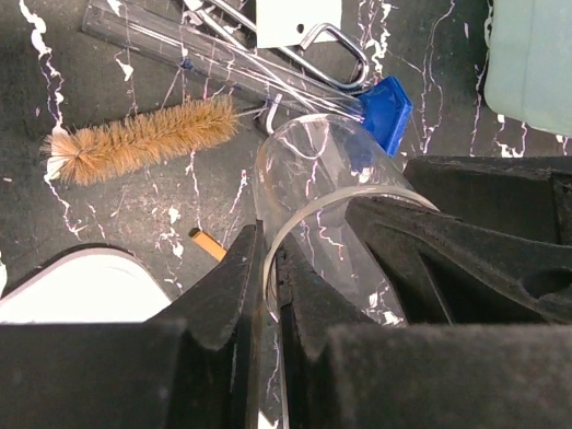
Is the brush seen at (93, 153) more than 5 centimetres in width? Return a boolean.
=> False
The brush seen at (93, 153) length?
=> Around 9.8 centimetres, longest side.
